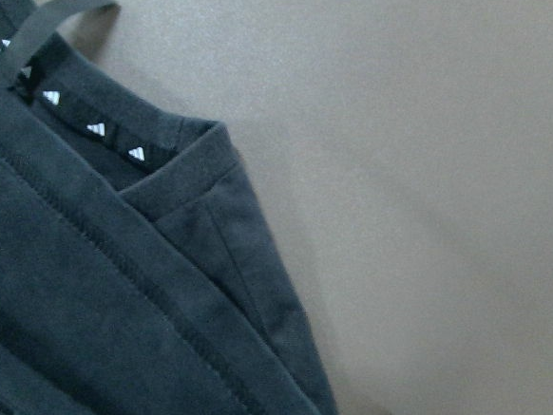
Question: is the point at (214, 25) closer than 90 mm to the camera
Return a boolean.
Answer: false

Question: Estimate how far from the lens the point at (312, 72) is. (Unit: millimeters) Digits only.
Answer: 173

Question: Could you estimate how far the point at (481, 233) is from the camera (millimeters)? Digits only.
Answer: 158

